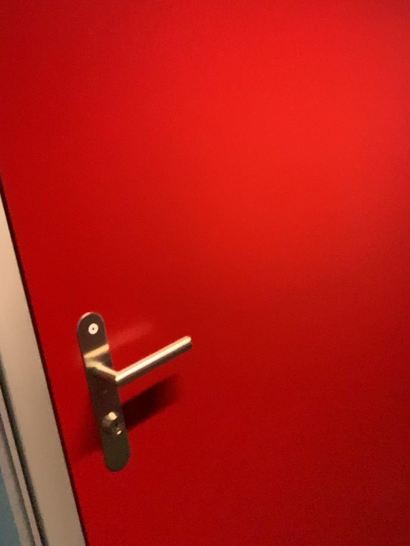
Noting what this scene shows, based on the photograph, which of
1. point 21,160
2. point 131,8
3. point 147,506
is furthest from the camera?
point 147,506

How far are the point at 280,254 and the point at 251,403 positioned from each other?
0.25 metres

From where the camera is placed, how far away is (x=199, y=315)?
3.51ft

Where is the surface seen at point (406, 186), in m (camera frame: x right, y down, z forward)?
(0.41, -0.17, 1.38)

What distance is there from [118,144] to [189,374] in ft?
1.20

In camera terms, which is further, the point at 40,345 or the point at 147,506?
the point at 147,506

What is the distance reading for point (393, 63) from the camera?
1.30 m

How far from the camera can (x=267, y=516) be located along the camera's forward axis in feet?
4.03

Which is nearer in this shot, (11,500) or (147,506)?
(11,500)

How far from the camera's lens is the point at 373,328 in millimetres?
1359

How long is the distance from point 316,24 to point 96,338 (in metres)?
0.64

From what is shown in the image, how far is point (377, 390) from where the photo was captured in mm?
1392

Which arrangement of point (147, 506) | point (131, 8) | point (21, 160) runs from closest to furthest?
point (21, 160) < point (131, 8) < point (147, 506)

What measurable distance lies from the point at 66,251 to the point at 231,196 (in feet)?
0.96

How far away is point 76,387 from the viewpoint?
37.5 inches

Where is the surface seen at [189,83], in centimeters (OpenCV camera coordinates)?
(-2, -28, 100)

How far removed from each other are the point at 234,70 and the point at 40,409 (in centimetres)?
57

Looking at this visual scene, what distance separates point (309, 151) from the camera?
118 cm

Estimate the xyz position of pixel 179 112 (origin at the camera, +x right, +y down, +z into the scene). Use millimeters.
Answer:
(-36, -234, 999)

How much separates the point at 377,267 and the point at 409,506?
0.56 metres

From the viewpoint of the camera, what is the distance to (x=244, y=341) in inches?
44.8

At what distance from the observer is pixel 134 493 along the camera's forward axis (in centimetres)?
104
